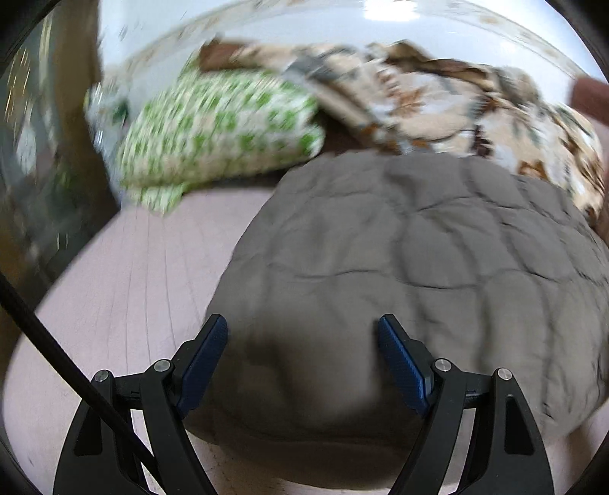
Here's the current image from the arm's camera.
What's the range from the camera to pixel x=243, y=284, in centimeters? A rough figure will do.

Somewhere near 16 cm.

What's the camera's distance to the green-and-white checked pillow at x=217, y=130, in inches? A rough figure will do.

Looks like 13 in.

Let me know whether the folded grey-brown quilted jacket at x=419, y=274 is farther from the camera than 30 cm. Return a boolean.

False

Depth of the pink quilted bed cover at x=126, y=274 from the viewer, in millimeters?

307 mm from the camera.

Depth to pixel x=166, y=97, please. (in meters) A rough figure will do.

The depth is 0.40 m.

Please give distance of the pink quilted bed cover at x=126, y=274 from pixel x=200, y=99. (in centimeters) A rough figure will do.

Estimated: 34 cm.

